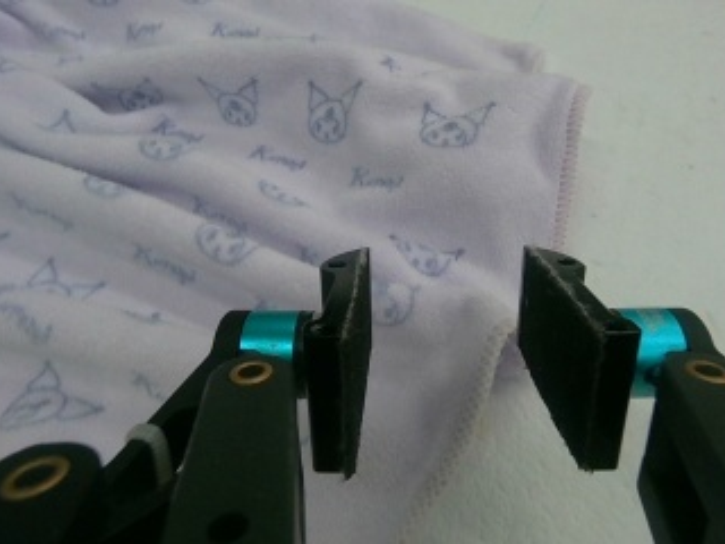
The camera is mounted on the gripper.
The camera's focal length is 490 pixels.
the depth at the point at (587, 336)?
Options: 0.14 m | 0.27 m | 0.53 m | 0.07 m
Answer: 0.07 m
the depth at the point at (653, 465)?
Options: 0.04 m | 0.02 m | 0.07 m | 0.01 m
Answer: 0.07 m
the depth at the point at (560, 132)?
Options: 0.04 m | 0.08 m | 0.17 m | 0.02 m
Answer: 0.17 m
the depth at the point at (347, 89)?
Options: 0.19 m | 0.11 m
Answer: 0.19 m
